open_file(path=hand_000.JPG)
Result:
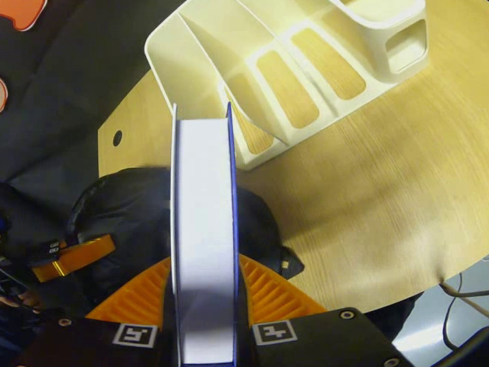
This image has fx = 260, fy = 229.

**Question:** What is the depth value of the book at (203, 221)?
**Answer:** 119 mm

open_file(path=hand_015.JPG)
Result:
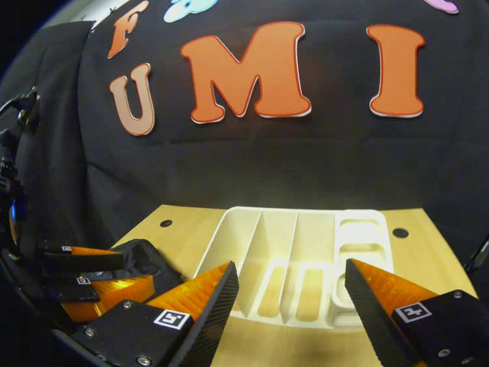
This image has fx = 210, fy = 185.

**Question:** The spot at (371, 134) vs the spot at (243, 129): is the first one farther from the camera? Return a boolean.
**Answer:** false

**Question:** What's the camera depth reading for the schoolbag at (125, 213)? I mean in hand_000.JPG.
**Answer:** 291 mm

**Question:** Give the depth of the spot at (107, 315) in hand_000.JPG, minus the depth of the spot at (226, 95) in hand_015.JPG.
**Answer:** -452 mm

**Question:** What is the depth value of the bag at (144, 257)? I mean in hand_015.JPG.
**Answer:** 460 mm

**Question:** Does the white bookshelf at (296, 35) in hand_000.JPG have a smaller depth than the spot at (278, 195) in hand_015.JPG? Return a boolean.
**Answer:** true

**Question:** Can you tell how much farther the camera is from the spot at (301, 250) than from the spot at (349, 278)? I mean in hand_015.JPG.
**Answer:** 300 mm

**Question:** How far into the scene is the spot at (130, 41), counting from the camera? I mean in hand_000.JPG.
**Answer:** 481 mm

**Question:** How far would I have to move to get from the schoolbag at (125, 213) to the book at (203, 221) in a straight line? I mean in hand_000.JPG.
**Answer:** 217 mm

